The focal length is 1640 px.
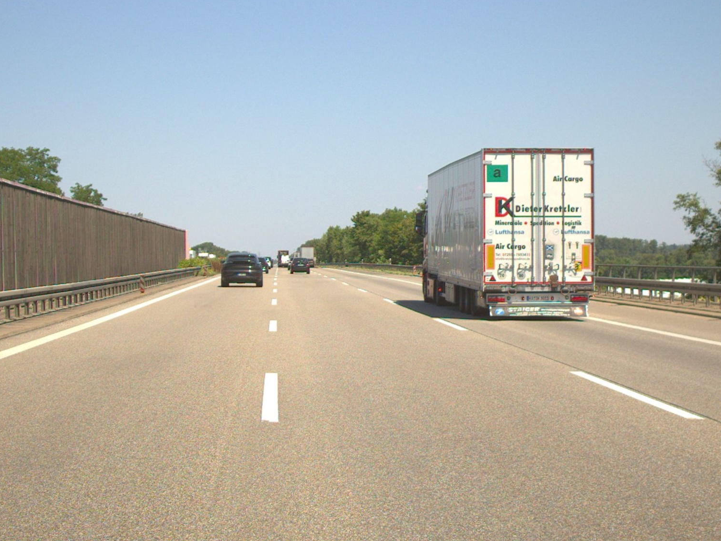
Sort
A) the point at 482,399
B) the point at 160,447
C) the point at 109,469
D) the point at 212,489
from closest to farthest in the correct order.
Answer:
1. the point at 212,489
2. the point at 109,469
3. the point at 160,447
4. the point at 482,399

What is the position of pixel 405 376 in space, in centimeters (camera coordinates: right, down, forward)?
(54, 128, 1998)

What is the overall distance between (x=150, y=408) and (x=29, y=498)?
567 centimetres

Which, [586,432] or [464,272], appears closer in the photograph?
[586,432]

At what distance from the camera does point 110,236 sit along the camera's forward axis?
2437 inches

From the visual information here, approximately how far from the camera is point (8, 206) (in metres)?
40.1

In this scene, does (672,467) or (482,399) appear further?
(482,399)

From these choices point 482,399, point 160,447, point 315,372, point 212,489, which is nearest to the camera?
point 212,489

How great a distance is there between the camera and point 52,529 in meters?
8.89

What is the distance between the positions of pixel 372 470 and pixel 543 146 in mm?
26152

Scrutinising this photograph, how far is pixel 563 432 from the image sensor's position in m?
13.8

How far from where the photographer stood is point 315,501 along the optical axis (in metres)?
9.95

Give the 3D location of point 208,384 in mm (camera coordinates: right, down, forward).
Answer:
(-1725, 1287, 18626)

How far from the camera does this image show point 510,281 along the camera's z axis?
3692 centimetres

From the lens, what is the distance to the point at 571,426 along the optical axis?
46.9 ft

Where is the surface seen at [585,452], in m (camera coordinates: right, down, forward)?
(1.70, 1.37, 12.48)

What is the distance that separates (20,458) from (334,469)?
2.38 m

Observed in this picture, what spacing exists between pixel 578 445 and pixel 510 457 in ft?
3.21

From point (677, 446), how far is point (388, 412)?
11.2ft

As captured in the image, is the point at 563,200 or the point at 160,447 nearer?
the point at 160,447

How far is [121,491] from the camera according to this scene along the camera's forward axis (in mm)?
10378

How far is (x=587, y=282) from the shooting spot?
121 feet

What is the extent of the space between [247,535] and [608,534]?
76.1 inches
